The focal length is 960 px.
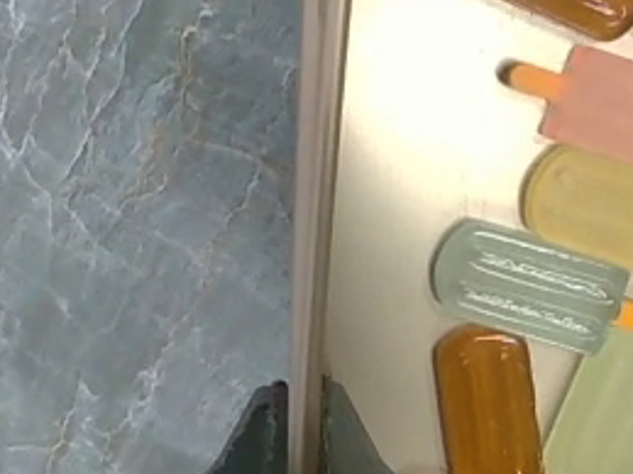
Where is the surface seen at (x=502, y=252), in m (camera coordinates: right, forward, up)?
(0.032, 0.167, -0.003)

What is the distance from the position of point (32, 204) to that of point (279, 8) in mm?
77

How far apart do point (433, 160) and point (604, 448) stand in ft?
0.200

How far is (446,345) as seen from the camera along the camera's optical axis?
17.0 centimetres

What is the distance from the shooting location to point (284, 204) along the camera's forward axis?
8.36 inches

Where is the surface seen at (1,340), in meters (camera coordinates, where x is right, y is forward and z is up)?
(-0.079, 0.240, -0.026)

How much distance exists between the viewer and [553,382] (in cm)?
17.2

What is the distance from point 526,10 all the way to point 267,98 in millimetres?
67

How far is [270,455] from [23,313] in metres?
0.143

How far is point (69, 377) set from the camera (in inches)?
9.31

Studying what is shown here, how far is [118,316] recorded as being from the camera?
0.229 metres

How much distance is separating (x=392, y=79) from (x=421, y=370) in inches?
2.04

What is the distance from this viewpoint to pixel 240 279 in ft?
0.716

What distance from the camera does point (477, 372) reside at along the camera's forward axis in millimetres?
170

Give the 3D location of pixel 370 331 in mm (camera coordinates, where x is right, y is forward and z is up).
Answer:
(10, 171, -17)

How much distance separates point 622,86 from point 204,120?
93 millimetres

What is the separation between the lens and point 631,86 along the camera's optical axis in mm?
160

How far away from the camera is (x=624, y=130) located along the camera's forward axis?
161mm
